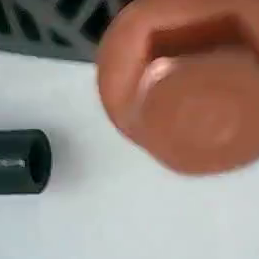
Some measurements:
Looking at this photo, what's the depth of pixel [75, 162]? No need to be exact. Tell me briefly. Depth: 243 mm.
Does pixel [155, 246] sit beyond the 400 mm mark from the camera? No.
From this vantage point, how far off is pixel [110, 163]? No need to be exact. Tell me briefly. Around 251 mm.
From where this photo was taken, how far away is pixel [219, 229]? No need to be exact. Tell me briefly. The depth is 260 mm.
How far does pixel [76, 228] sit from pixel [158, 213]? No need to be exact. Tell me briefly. About 48 mm apart.
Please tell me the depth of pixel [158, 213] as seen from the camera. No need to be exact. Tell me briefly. Looks like 249 mm.
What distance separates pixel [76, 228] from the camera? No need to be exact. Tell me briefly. Roughly 229 mm.
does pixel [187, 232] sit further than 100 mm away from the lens Yes.
